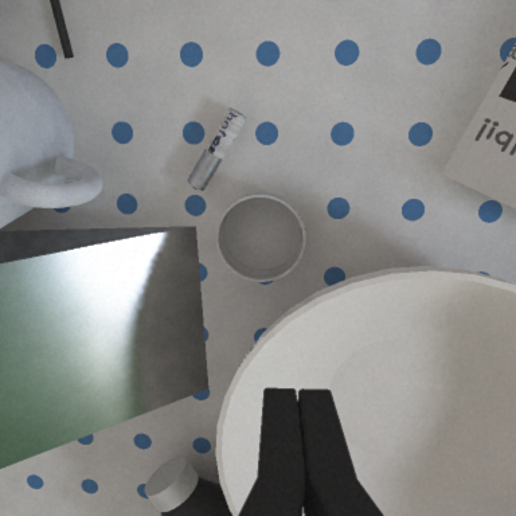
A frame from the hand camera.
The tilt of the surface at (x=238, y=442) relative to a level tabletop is 65 degrees.
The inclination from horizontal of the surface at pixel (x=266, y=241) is 0 degrees.
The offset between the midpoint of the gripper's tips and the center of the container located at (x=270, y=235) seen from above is 25 millimeters.
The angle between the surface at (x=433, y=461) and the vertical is 81 degrees.
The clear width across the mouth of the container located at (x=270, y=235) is 44 millimeters.
